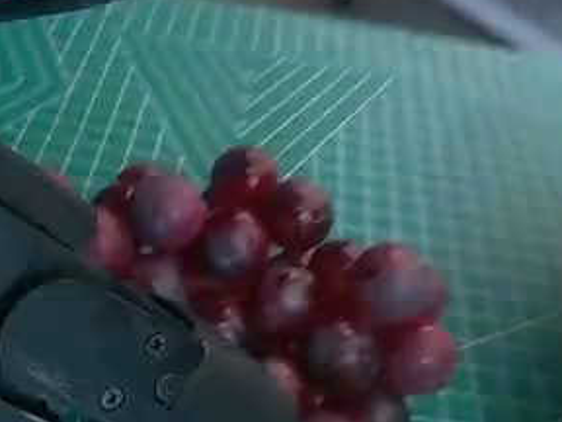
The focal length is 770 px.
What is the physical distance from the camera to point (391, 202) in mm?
285

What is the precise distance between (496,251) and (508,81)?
0.121 metres

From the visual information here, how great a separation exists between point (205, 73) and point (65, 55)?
0.060m

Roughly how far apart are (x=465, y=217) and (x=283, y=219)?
0.395ft

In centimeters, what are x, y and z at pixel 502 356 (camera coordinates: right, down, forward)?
(6.7, 4.3, 24.1)

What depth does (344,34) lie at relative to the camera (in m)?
0.371

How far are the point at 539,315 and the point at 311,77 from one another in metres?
0.141

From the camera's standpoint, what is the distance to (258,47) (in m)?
0.348

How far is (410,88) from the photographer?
0.344 metres

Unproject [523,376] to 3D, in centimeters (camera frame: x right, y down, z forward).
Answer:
(7.2, 4.8, 23.7)

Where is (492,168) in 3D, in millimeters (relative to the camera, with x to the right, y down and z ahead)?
(85, -17, 311)

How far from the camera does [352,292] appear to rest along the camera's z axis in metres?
0.173

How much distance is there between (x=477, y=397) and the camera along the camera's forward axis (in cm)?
22.8

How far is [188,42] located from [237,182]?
6.58 inches

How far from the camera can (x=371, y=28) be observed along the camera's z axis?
1.245 ft

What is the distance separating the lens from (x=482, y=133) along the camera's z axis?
32.9 cm

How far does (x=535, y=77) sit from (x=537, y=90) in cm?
1.3

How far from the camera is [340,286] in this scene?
175mm
